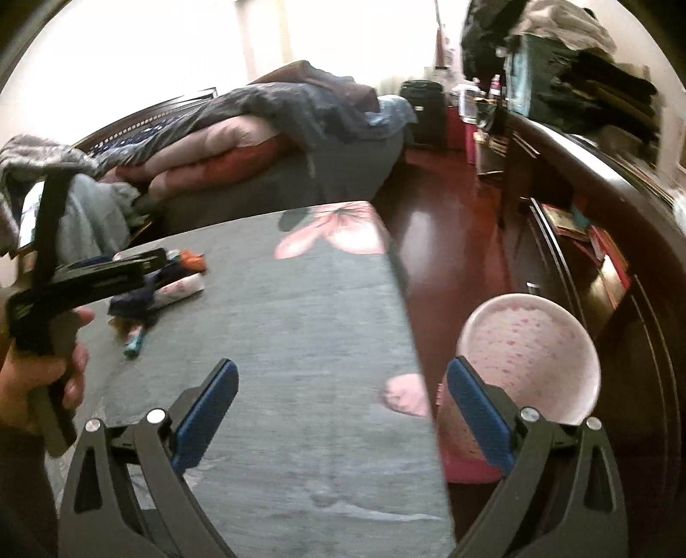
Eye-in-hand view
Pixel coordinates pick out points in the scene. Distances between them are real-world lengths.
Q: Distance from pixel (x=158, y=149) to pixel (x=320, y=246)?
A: It comes to 77.8 centimeters.
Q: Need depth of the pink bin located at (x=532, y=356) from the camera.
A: Maybe 36.6 centimeters.
